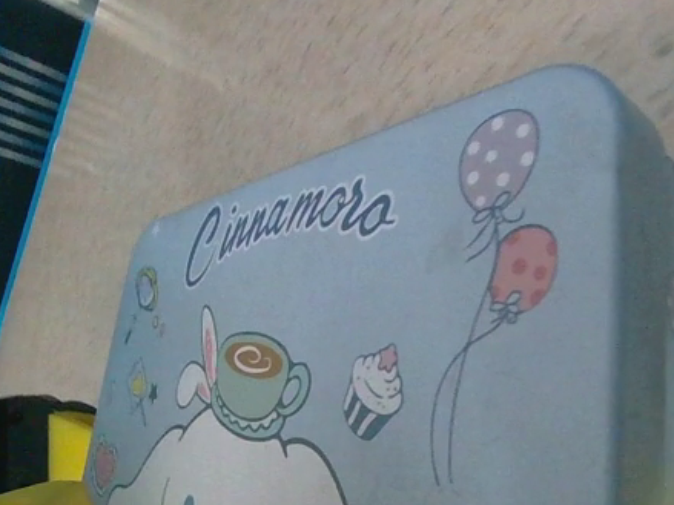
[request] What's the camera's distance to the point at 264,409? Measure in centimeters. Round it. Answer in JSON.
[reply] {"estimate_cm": 12}
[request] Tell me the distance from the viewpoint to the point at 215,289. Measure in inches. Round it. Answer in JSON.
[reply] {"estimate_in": 6}
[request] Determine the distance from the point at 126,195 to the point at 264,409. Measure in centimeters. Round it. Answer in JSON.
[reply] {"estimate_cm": 38}
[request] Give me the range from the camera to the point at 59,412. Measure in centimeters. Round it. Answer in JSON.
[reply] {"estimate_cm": 24}
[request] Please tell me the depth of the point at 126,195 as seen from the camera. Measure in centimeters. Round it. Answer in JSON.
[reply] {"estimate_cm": 47}
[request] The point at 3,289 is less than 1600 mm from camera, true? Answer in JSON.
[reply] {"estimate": true}
